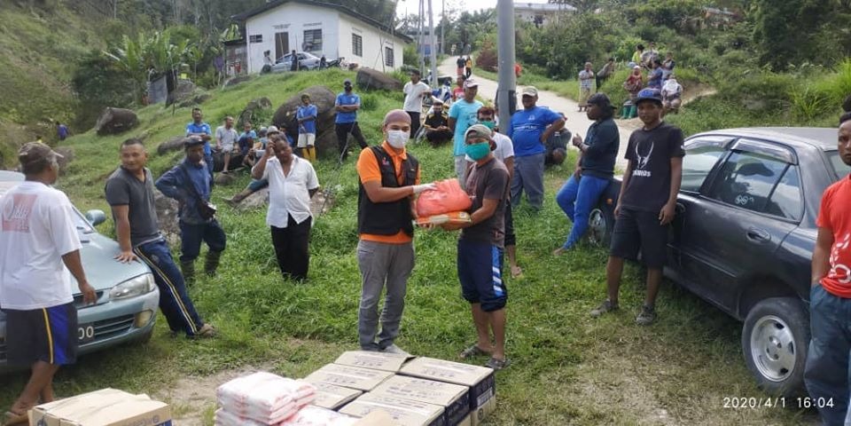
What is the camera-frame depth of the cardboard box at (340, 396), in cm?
342.0
